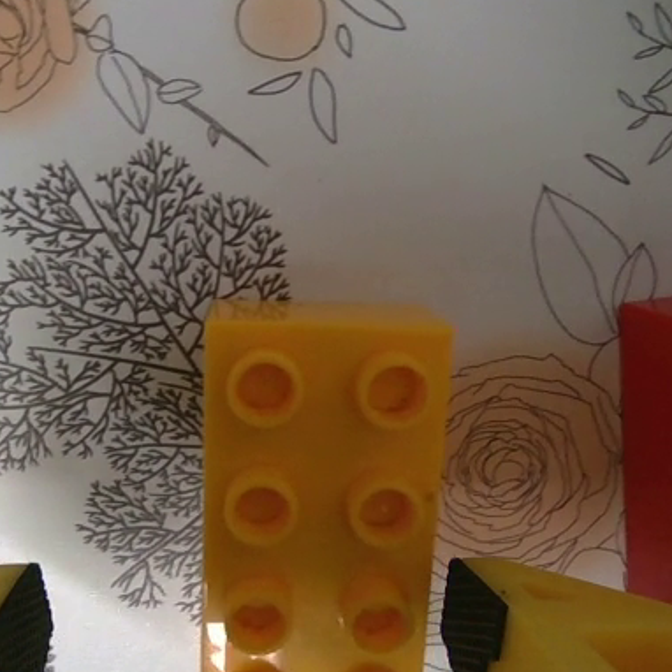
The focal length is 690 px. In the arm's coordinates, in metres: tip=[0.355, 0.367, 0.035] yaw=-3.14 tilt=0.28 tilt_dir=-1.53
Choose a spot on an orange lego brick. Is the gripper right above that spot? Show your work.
Orange lego brick: at (326, 394)
Spot straight below the gripper: (247, 593)
Offset right in the picture ≈ 0.010 m
Offset up in the picture ≈ 0.028 m
Picture right, in the arm's axes = (cos(yaw), sin(yaw)) = (cos(-3.14), sin(-3.14)) = (-1.000, -0.002)
Picture up, in the arm's axes = (-sin(yaw), cos(yaw)) = (0.002, -1.000)
Move = offset right × picture right + offset up × picture up = 0.010 × (-1.000, -0.002) + 0.028 × (0.002, -1.000) = (-0.010, -0.028) m
Goal = tip + move = (0.355, 0.367) + (-0.010, -0.028) = (0.345, 0.339) m
Distance to move = √((-0.010)² + (-0.028)²) = 0.030 m
Lined up (within 0.02 m)? 0.030 ≥ 0.02, so no
